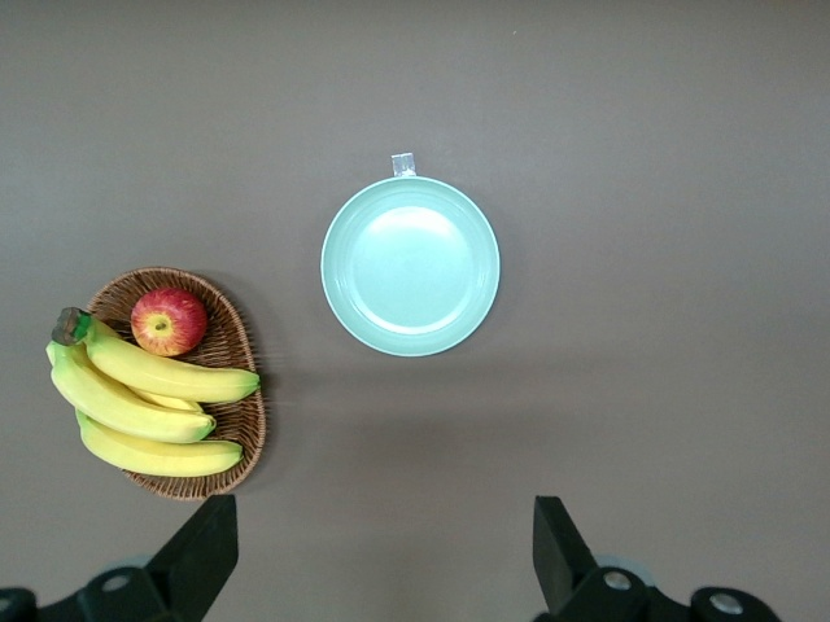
the mint-green plate seen at (410, 264) forward offset from the gripper tips along the gripper's axis ... 0.414 m
gripper line to the mint-green plate seen at (410, 264), vertical (wrist cam) ... up: 0.085 m
